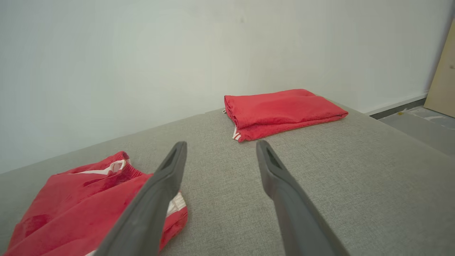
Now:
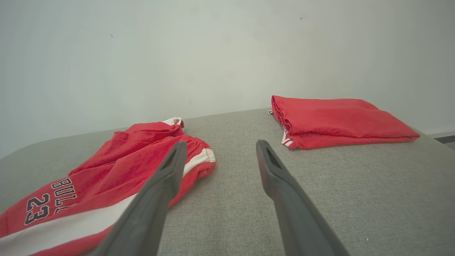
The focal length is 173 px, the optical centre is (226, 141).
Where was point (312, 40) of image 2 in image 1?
[256, 39]
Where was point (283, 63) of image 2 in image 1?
[233, 64]
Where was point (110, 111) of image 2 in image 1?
[65, 134]
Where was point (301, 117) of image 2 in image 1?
[247, 112]
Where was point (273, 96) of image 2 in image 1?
[225, 96]
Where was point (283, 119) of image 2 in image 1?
[232, 116]
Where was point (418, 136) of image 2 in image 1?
[347, 113]
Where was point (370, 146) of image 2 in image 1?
[308, 128]
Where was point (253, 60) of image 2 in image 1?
[204, 64]
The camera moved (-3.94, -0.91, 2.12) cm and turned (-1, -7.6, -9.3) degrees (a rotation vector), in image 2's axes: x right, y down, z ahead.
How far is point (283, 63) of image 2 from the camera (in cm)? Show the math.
Same point in image 1: (233, 64)
Lens distortion: small
Corrected for the turn = (233, 64) rotated by (1, 7.6, 9.3) degrees = (269, 63)
Disparity in x = 269 - 283 = -14 px
Pixels from centre = 269 - 226 = 43 px
Depth = (focal length * move right - pixels from centre * move ahead) / disparity = (173 * (-3.94) - 43 * 2.12) / (-14) = (-681.62 - 91.16) / (-14) = -772.78 / (-14) = 55.2 cm
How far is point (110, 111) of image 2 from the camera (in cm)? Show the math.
Same point in image 1: (65, 134)
Lens distortion: too large to triangulate
Estimated depth ≈ 64.6 cm
